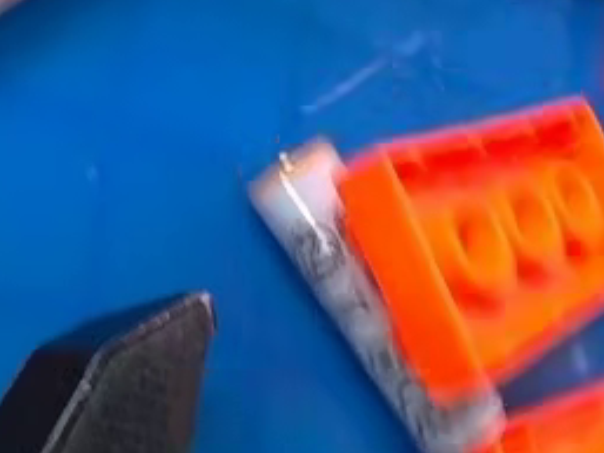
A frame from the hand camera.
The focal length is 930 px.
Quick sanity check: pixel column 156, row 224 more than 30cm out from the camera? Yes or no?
no

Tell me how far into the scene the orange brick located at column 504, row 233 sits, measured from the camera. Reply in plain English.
Its depth is about 12.9cm.

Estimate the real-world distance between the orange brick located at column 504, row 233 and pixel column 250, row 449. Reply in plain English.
It's about 4.6cm.

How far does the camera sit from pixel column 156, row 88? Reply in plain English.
14.0cm from the camera.

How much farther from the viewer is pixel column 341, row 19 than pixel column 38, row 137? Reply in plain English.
Just about 3.0cm.

